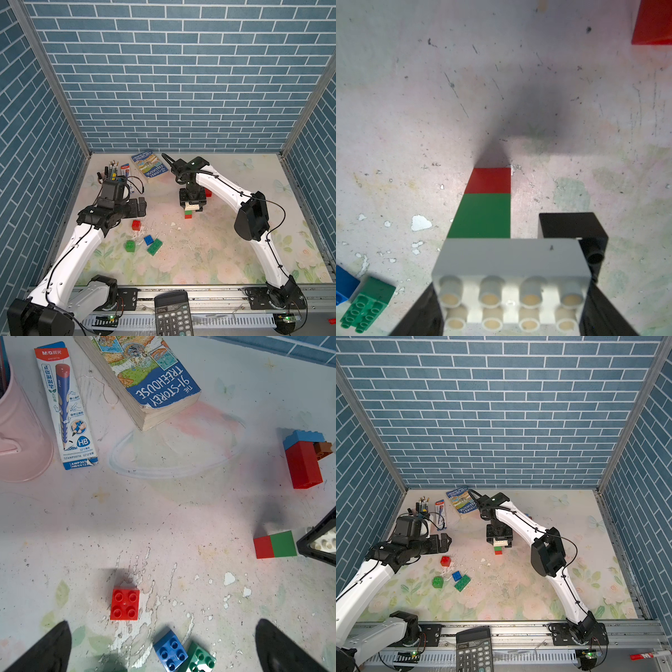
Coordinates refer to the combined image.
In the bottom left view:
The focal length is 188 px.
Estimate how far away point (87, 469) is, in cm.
28.2
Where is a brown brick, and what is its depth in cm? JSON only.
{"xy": [324, 448], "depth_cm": 35.7}
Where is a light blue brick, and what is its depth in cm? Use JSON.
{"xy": [302, 437], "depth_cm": 35.2}
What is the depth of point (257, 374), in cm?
40.8
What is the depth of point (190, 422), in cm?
34.1
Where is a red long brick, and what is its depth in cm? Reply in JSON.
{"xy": [302, 467], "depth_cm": 34.0}
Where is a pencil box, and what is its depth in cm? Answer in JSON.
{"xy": [66, 408], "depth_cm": 27.9}
